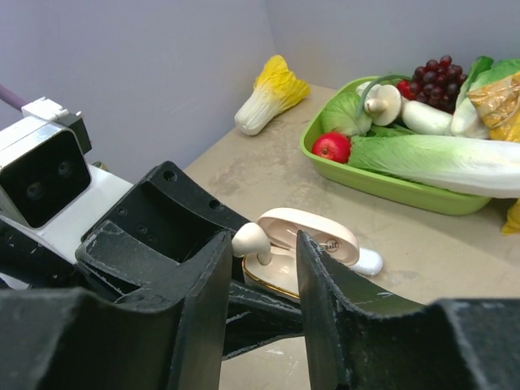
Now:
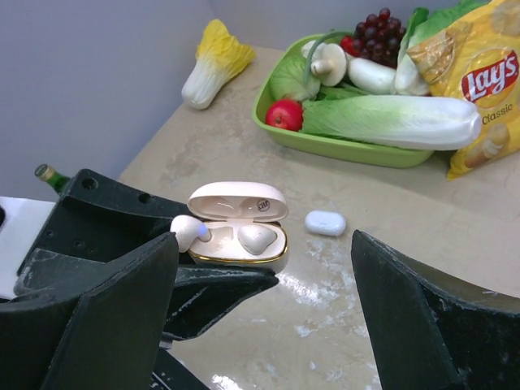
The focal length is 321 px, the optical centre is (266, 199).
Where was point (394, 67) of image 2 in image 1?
[451, 112]
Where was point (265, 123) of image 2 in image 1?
[311, 152]
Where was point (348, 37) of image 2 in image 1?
[405, 81]
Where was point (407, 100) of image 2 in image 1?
[463, 141]
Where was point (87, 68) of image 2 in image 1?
[154, 84]
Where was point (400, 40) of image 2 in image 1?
[461, 85]
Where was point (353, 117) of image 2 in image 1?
[403, 154]
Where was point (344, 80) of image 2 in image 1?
[396, 122]
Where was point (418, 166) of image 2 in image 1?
[469, 215]
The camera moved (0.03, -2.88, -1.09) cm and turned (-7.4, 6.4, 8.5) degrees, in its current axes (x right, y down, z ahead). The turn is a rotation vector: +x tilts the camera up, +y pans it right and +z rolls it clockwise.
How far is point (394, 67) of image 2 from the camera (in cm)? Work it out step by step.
In image 1: (451, 112)
Lens distortion: small
Without the rotation = (451, 112) rotated by (7.4, -6.4, -8.5) degrees = (396, 48)
Shift in y = 48 − 67 = -19 px
Pixels from centre = 48 − 199 = -151 px
Depth = (focal length × move down − pixels from centre × move ahead) / shift = (321 × (-2.88) − (-151) × (-1.09)) / (-19) = (-924.48 − 164.59) / (-19) = -1089.07 / (-19) = 57.3 cm
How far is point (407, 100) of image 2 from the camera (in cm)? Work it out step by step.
In image 1: (463, 141)
Lens distortion: small
Without the rotation = (463, 141) rotated by (7.4, -6.4, -8.5) degrees = (410, 76)
Shift in y = 76 − 100 = -24 px
Pixels from centre = 76 − 199 = -123 px
Depth = (focal length × move down − pixels from centre × move ahead) / shift = (321 × (-2.88) − (-123) × (-1.09)) / (-24) = (-924.48 − 134.07) / (-24) = -1058.55 / (-24) = 44.1 cm
